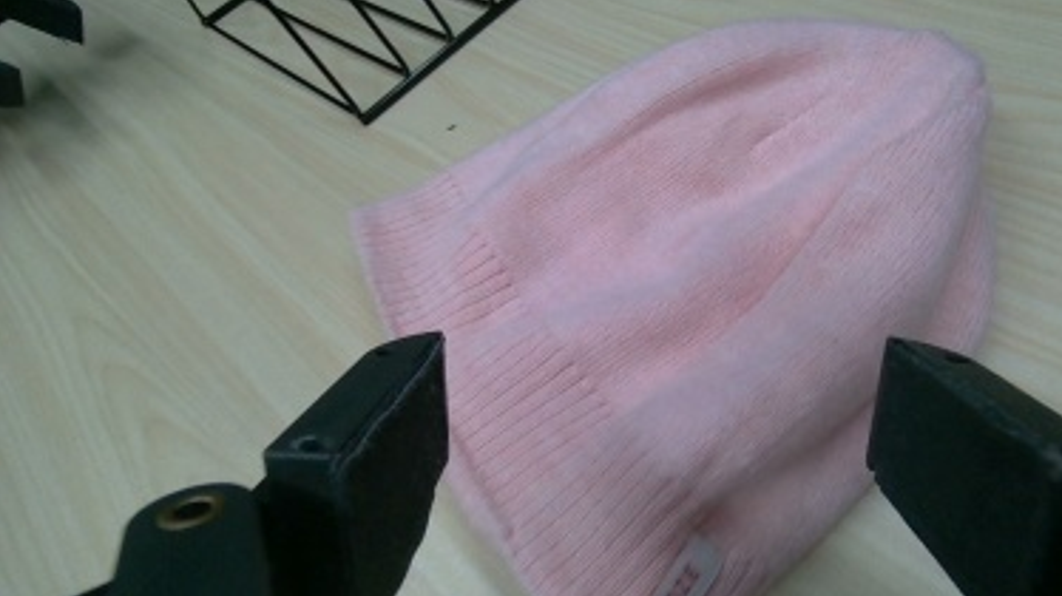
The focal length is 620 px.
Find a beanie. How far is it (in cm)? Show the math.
Location: (708, 268)
Endpoints: (609, 81), (843, 513)
Span in pixels = sqrt((843 - 609)^2 + (513 - 81)^2) = 491 px
Real span: about 15.9 cm
Depth = focal length * real span / span in pixels = 620 * 15.9 / 491 = 20.1 cm
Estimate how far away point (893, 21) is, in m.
0.26
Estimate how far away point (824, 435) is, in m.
0.16
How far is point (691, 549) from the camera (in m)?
0.15
